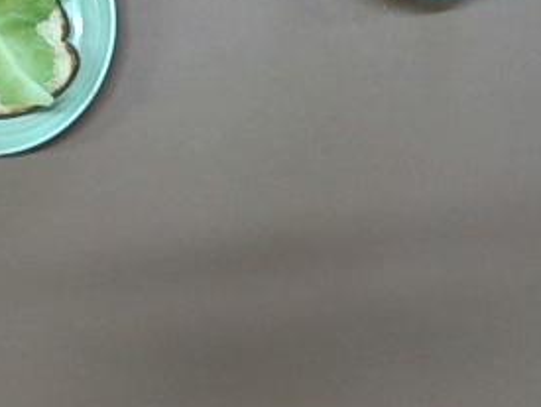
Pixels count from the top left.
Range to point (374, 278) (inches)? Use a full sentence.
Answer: The distance between the lens and point (374, 278) is 23 inches.
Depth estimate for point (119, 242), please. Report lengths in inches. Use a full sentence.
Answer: Point (119, 242) lies at roughly 23 inches from the camera.
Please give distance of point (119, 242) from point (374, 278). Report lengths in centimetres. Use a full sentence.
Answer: Between point (119, 242) and point (374, 278), the distance is 20 centimetres.
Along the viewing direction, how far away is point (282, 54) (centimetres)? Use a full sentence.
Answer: The camera sees point (282, 54) at a depth of 57 centimetres.
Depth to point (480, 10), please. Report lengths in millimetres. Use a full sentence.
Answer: In camera coordinates, point (480, 10) has a depth of 560 millimetres.
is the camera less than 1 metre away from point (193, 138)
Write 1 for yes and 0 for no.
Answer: 1
